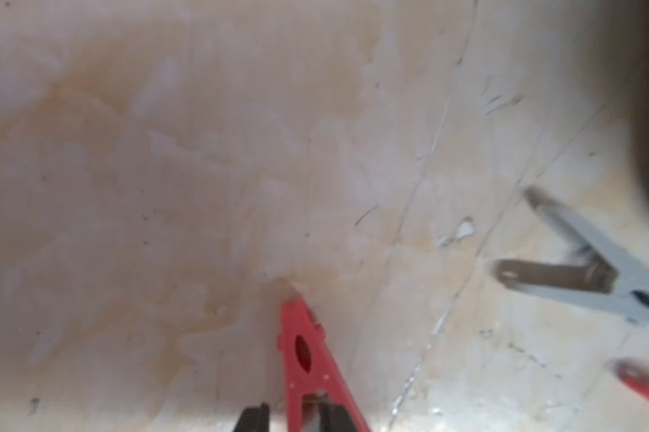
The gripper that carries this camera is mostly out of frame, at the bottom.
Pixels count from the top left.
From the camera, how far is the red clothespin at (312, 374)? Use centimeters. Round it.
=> 12
